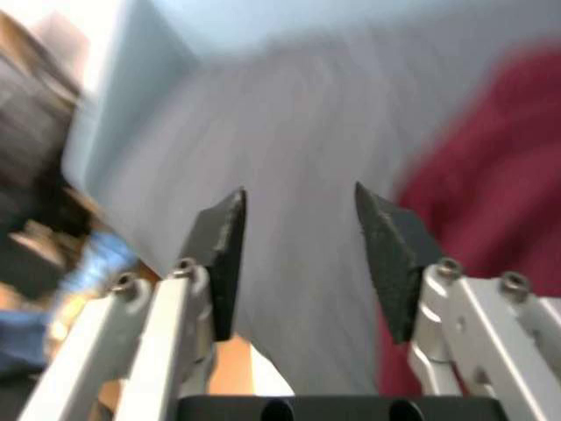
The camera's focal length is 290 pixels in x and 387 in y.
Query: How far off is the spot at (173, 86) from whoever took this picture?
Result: approx. 48 inches
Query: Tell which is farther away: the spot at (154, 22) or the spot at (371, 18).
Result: the spot at (154, 22)
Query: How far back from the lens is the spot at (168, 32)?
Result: approx. 47 inches
